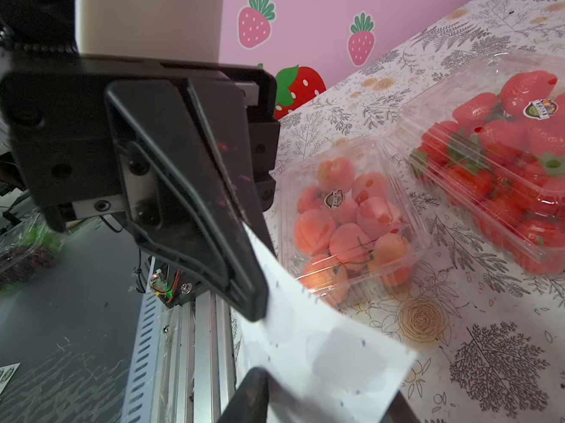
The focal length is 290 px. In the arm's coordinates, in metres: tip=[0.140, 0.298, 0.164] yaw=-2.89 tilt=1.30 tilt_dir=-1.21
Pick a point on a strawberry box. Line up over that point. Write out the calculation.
Strawberry box: pixel (556, 146)
Going straight down, the gripper lands at: (315, 385)
Gap right in the image: about 0.173 m
Gap up in the image: about 0.171 m
Image right, in the arm's axes = (cos(yaw), sin(yaw)) = (cos(-2.89), sin(-2.89)) = (-0.969, -0.249)
Image up, in the arm's axes = (-sin(yaw), cos(yaw)) = (0.249, -0.969)
Move = gap right * image right + gap up * image up = 0.173 * (-0.969, -0.249) + 0.171 * (0.249, -0.969) = (-0.125, -0.209) m
Target = tip + move = (0.140, 0.298) + (-0.125, -0.209) = (0.015, 0.089) m
Distance to move = sqrt((-0.125)^2 + (-0.209)^2) = 0.244 m
Already lined up (within 0.02 m)? 0.244 >= 0.02, so no
